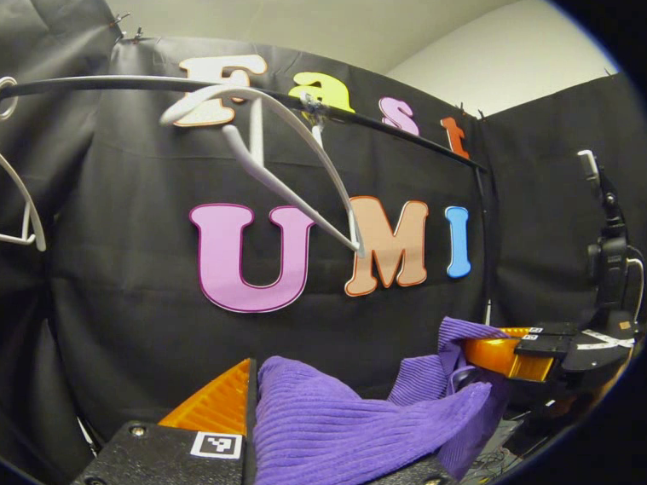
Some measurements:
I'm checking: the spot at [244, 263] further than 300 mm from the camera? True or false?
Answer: true
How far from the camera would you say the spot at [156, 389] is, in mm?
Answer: 431 mm
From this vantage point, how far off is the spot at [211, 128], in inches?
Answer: 23.0 in
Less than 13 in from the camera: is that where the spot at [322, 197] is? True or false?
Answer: false
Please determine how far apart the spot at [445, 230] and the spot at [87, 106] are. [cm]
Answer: 114.0 cm
